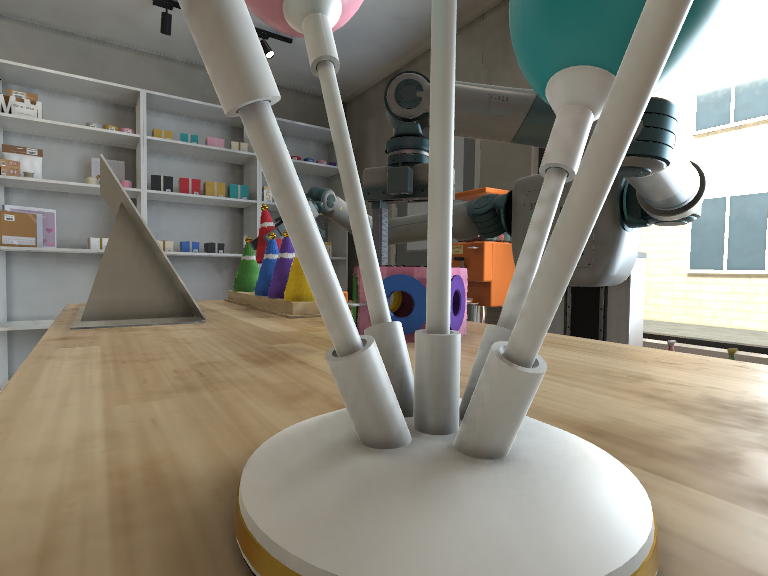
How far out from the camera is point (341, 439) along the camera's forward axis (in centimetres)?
16.8

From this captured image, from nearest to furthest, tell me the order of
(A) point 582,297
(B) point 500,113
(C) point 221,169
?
(B) point 500,113 → (A) point 582,297 → (C) point 221,169

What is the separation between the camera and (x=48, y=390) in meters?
0.33

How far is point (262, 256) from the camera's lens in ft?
3.67

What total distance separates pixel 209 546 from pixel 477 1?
3150mm

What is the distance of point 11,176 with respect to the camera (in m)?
2.61

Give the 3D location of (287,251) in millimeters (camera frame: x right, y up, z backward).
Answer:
(-215, 81, -970)

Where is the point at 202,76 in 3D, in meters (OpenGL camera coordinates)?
(-1.472, 1.716, -3.533)

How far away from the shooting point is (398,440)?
16.0 centimetres

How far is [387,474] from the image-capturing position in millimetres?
141

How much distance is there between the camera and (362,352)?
0.493ft

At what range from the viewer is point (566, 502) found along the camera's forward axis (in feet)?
0.45

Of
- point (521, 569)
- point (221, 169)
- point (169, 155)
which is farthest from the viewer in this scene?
point (221, 169)

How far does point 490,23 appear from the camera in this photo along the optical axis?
2.71 metres

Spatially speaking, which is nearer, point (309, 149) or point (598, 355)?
point (598, 355)

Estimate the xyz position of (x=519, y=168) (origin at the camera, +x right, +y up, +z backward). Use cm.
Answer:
(79.1, 69.7, -254.2)

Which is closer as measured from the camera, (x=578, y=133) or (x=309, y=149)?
(x=578, y=133)

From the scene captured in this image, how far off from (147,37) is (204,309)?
308.0cm

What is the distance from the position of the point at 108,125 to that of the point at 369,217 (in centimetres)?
242.9

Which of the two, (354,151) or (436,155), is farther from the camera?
(354,151)

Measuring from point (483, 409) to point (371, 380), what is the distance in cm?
3.9

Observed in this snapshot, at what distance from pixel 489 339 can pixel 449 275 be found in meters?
0.04

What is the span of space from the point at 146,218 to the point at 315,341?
9.649 ft
